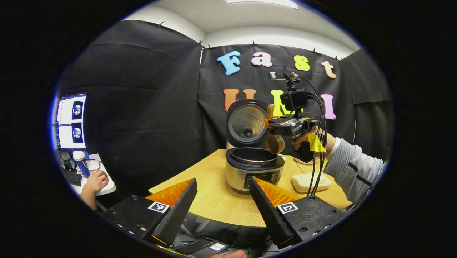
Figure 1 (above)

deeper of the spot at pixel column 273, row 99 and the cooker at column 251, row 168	spot at pixel column 273, row 99
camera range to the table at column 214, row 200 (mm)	320
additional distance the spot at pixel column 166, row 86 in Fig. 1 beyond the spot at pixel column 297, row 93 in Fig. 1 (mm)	512
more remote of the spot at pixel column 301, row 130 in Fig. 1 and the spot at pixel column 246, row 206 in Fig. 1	spot at pixel column 246, row 206 in Fig. 1
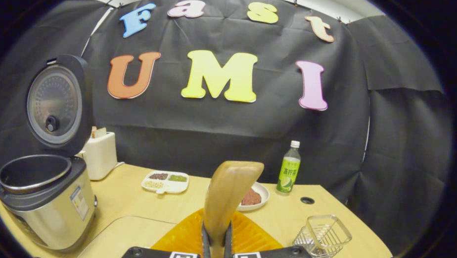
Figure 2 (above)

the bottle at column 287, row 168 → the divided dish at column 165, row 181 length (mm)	440
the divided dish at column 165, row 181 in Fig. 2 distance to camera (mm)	498
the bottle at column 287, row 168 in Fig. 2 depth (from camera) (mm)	516
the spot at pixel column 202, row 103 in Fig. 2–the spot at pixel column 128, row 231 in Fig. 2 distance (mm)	646
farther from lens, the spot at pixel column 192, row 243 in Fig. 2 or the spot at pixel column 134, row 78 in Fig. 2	spot at pixel column 134, row 78 in Fig. 2
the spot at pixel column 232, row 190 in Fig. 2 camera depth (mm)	90
